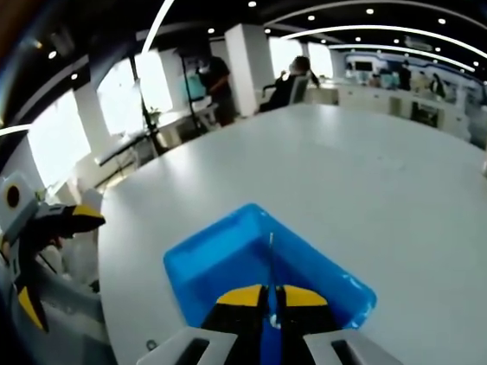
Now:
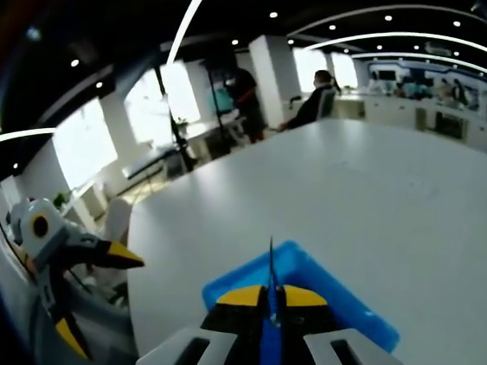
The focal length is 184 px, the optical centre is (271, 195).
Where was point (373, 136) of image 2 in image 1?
[343, 118]
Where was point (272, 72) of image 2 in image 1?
[247, 60]
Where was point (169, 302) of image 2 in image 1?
[136, 279]
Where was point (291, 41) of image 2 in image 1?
[267, 31]
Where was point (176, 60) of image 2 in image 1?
[151, 48]
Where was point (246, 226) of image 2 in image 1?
[212, 199]
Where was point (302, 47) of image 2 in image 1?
[279, 36]
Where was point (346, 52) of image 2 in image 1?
[323, 42]
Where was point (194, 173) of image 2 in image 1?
[165, 156]
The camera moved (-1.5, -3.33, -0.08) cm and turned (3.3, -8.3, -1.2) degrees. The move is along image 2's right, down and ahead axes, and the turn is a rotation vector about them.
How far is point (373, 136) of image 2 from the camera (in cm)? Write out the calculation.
Same point in image 1: (343, 118)
Lens distortion: too large to triangulate
Depth ≈ 66.5 cm
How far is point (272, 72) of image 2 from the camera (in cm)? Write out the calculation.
Same point in image 1: (247, 60)
Lens distortion: too large to triangulate
Depth ≈ 333.3 cm
